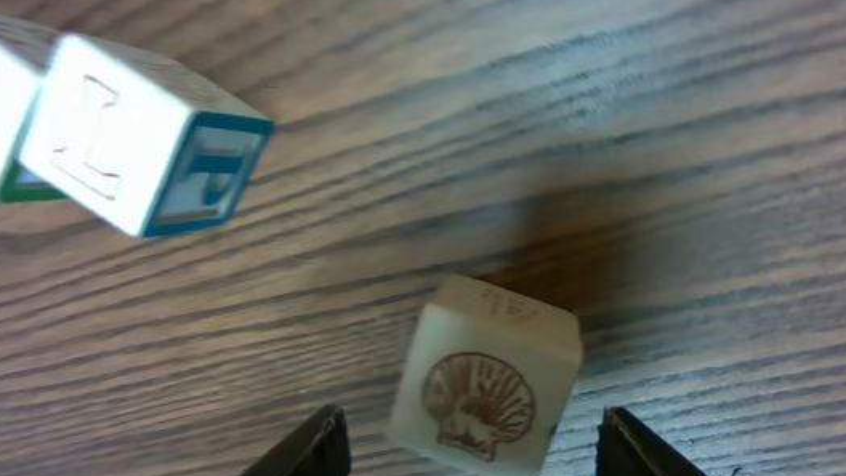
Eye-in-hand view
(1) to point at the whitish block at pixel [7, 44] how must the gripper move in left right and up down
Answer in cm.
Solution: left by 9.5cm; up by 6.5cm
(2) Robot self-check: advance 2.1cm in gripper direction; still short of the whitish block at pixel [7, 44]?
Solution: yes
